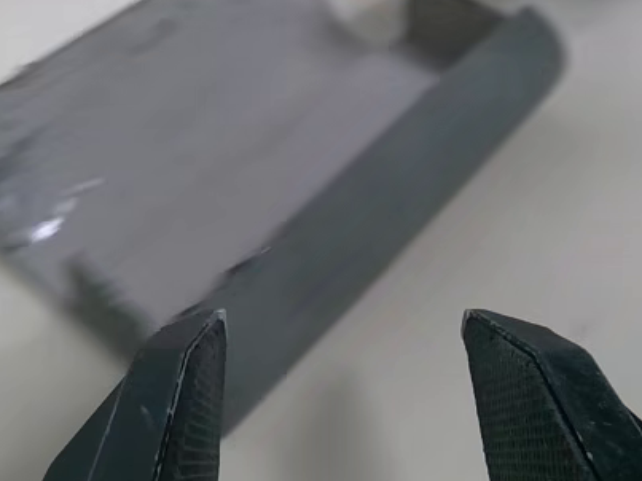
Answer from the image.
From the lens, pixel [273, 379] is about 6 inches away.
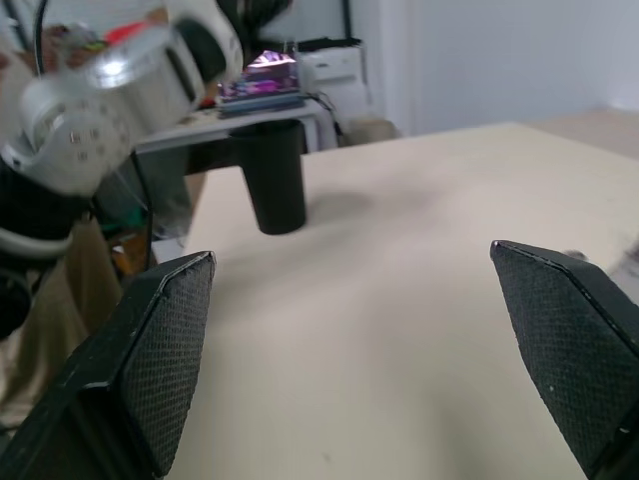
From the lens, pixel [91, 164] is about 11 inches away.
